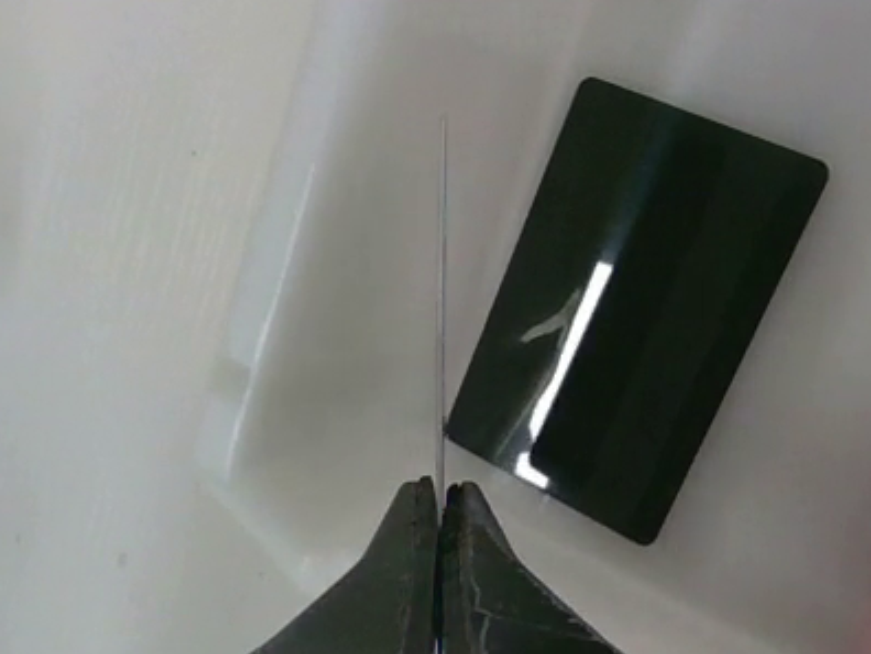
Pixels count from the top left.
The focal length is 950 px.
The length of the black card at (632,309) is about 8.6 centimeters.
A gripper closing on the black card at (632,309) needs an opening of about 5.4 centimeters.
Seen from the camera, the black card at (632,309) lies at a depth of 20.1 centimeters.
